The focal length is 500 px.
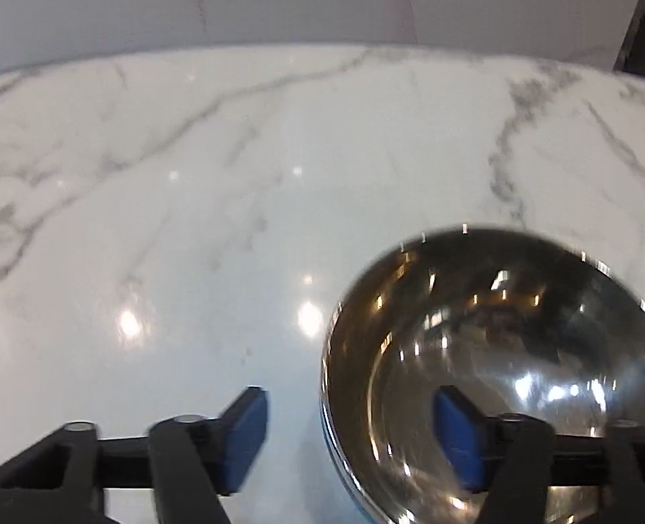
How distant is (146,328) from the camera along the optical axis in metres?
0.23

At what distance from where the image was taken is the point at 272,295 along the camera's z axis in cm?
24.8

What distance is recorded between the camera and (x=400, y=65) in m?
0.42

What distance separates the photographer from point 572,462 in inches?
3.17

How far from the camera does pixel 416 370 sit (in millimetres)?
165

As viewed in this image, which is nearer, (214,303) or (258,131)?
(214,303)

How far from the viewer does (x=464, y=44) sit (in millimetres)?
1350

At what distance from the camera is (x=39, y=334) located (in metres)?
0.23

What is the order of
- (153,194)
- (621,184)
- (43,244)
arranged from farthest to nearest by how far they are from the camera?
(621,184), (153,194), (43,244)

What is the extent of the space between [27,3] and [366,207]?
1376 millimetres

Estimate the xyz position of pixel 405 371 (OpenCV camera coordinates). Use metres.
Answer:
(0.028, 0.037, 0.164)

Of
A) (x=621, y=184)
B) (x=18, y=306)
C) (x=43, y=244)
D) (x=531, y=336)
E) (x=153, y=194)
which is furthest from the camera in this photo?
(x=621, y=184)

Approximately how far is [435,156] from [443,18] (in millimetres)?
1172

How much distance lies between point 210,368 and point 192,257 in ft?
0.22

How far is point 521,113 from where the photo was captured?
383mm

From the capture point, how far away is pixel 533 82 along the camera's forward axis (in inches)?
16.74

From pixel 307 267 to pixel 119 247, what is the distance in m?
0.11

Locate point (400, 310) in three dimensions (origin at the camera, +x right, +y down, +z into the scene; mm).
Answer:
(27, 17, 173)

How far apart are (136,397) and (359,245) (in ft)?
0.46

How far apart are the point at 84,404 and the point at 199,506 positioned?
163 millimetres

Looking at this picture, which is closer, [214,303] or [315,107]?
[214,303]

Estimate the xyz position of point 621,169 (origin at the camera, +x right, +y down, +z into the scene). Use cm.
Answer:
(23.7, -7.6, 34.5)

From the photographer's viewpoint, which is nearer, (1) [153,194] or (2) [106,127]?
(1) [153,194]
